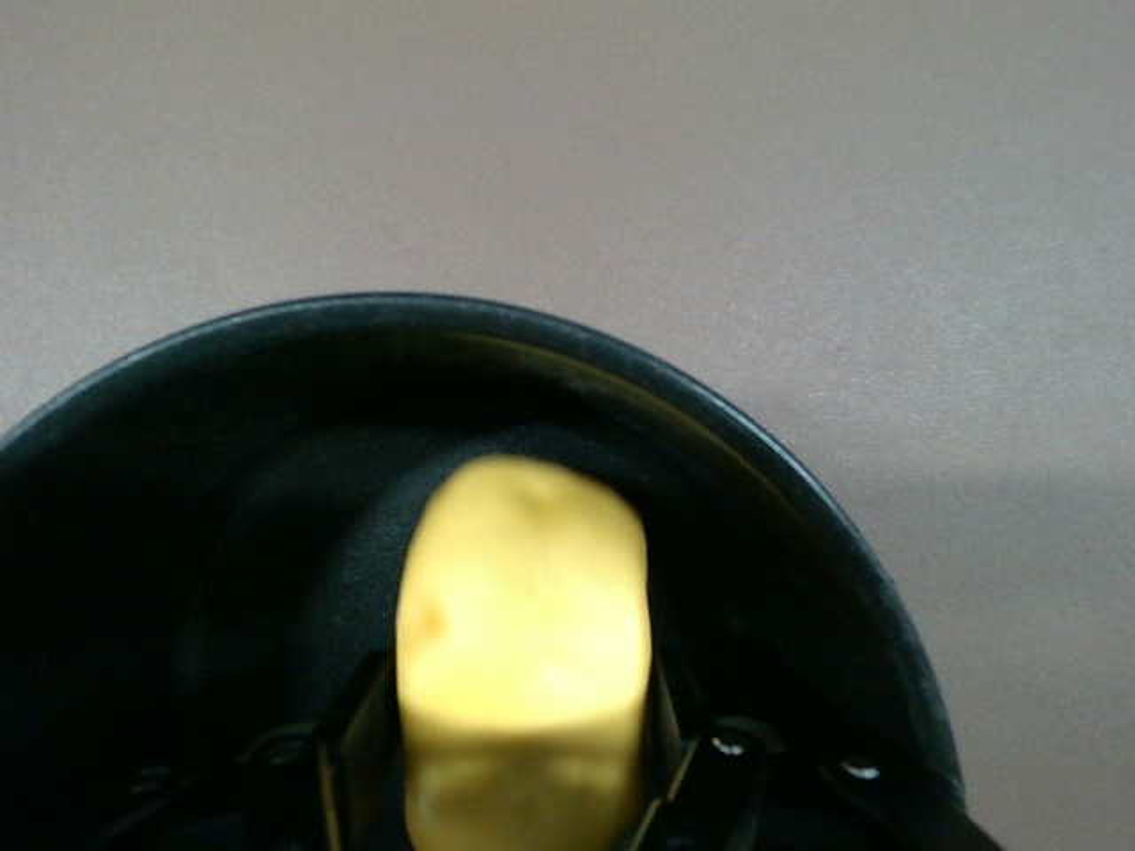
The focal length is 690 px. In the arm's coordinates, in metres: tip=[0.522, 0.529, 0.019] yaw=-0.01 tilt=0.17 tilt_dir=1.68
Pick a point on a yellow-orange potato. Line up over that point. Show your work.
Yellow-orange potato: pixel (518, 658)
Where the gripper would land: (526, 677)
Offset right in the picture ≈ 0.001 m
Offset up in the picture ≈ 0.015 m
Picture right, in the arm's axes = (cos(yaw), sin(yaw)) = (cos(-0.01), sin(-0.01)) = (1.000, -0.010)
Picture up, in the arm's axes = (-sin(yaw), cos(yaw)) = (0.010, 1.000)
Move = offset right * picture right + offset up * picture up = 0.001 * (1.000, -0.010) + 0.015 * (0.010, 1.000) = (0.001, 0.015) m
New position = tip + move = (0.522, 0.529) + (0.001, 0.015) = (0.523, 0.544) m
Length of the move = sqrt(0.001^2 + 0.015^2) = 0.015 m
Lined up to begin with (within 0.02 m)? 0.015 < 0.02, so yes
